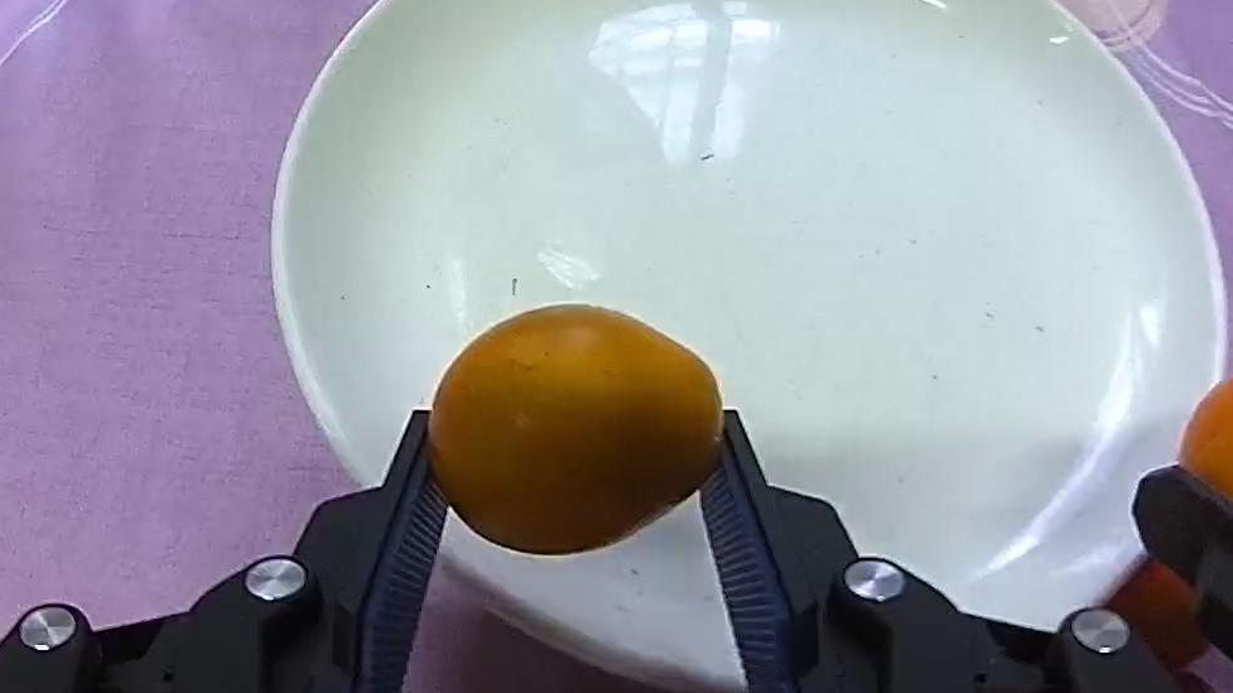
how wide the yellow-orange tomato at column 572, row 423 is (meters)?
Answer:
0.039
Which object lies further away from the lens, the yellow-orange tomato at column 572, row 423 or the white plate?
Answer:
white plate
